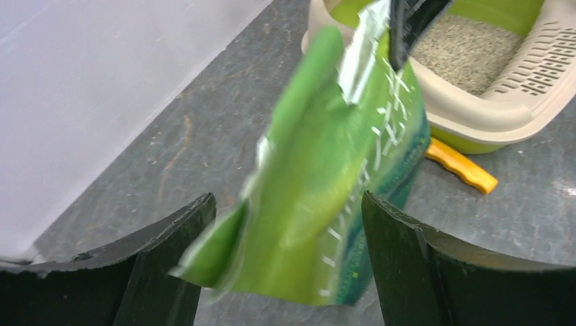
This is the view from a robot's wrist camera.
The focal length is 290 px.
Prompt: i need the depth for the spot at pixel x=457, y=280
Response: About 66 millimeters from the camera.

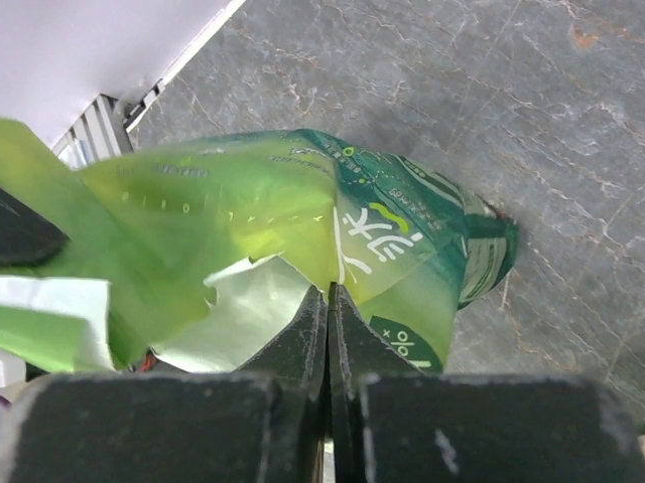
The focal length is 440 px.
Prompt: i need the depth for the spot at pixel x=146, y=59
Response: About 556 millimeters from the camera.

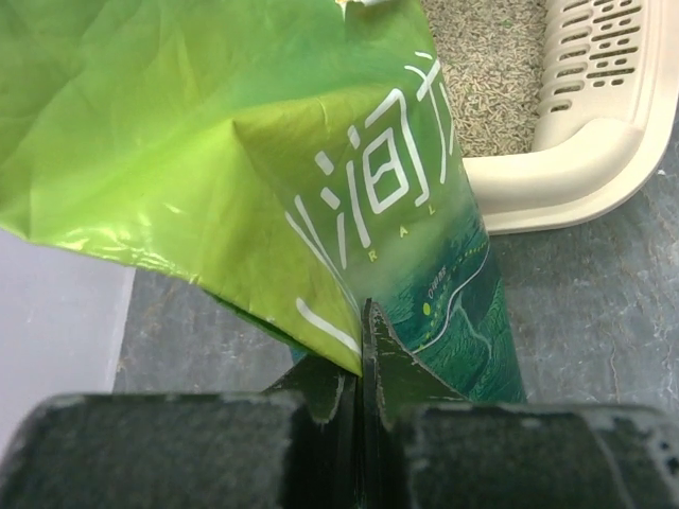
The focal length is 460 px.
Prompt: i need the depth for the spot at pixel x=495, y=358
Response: About 207 millimeters from the camera.

